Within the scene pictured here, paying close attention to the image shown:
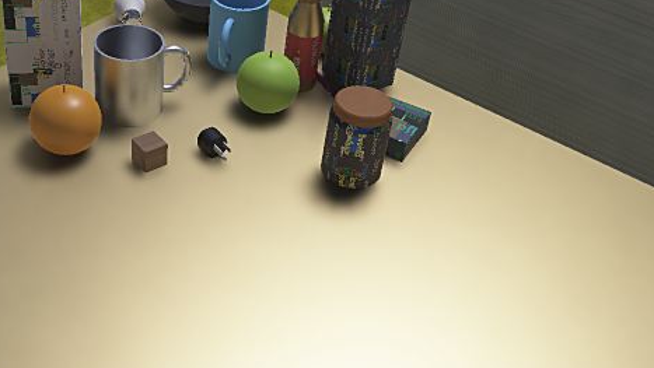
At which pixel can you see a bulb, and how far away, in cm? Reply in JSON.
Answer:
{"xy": [129, 7], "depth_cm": 129.2}

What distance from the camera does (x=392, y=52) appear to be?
1.248 m

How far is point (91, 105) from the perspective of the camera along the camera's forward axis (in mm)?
1055

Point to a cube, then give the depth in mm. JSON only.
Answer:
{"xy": [149, 151], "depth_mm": 1060}

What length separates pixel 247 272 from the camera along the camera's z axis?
975mm

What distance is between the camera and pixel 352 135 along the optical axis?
1.050m

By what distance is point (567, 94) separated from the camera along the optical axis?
1.577 metres

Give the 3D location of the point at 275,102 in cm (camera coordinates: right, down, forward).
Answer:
(-6.4, -10.0, 116.3)

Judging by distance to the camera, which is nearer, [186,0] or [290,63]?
[290,63]

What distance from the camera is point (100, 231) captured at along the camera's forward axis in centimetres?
99.0

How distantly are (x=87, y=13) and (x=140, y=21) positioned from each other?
64.77 inches

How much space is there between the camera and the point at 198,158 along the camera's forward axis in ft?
3.640

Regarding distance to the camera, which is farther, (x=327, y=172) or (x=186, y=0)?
(x=186, y=0)

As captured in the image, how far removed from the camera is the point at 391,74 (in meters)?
1.274

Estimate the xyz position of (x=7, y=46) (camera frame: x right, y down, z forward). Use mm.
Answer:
(-378, -164, 1083)

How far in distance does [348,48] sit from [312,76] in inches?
2.28

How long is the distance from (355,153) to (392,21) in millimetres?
232

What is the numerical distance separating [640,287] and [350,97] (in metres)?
0.366
